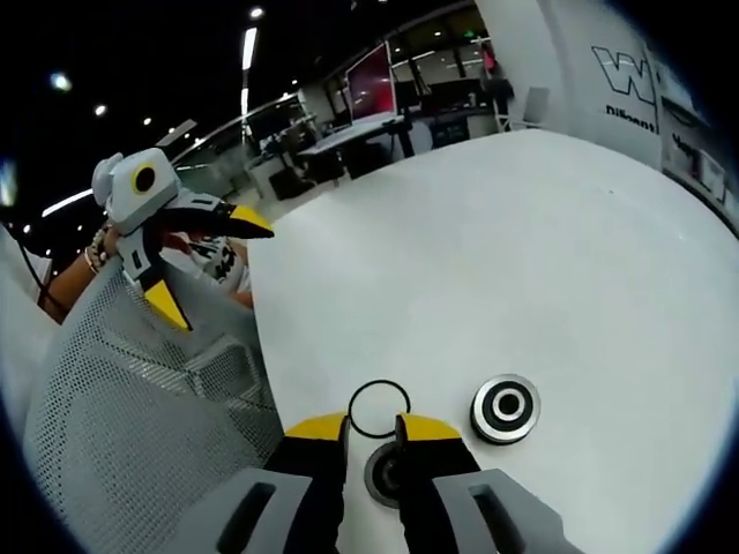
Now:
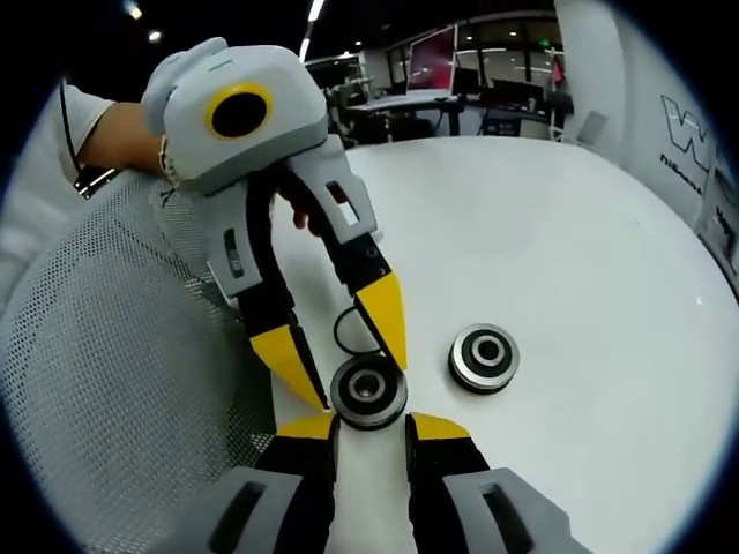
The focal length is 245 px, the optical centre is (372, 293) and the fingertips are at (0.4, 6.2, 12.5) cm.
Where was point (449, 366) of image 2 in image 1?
[472, 426]
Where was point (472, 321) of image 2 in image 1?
[488, 374]
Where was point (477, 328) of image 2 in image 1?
[495, 382]
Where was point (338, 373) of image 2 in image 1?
[369, 463]
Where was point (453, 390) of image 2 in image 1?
[476, 445]
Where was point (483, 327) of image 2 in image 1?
[500, 379]
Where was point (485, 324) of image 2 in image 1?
[502, 376]
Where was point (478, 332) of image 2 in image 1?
[497, 387]
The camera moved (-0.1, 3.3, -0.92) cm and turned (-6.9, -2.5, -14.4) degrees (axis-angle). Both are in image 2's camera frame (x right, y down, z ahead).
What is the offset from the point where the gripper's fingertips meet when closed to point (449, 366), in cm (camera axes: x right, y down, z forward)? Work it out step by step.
Match in image 1: (472, 426)
Lens distortion: too large to triangulate
Depth ≈ 13.4 cm
Right of the camera ≈ 4.5 cm
Down from the camera ≈ 4.3 cm
Offset = (right, down, depth) - fingertips = (4.5, 4.3, 13.4) - (0.4, 6.2, 12.5) = (4.1, -1.9, 0.9) cm
Would closing now pinch that exact spot? no
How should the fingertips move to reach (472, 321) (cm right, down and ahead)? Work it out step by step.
Match in image 1: (488, 374)
Lens distortion: too large to triangulate
Depth ≈ 16.1 cm
Right of the camera ≈ 7.0 cm
Down from the camera ≈ 2.0 cm
Offset = (right, down, depth) - fingertips = (7.0, 2.0, 16.1) - (0.4, 6.2, 12.5) = (6.6, -4.2, 3.6) cm
Would closing now pinch that exact spot? no
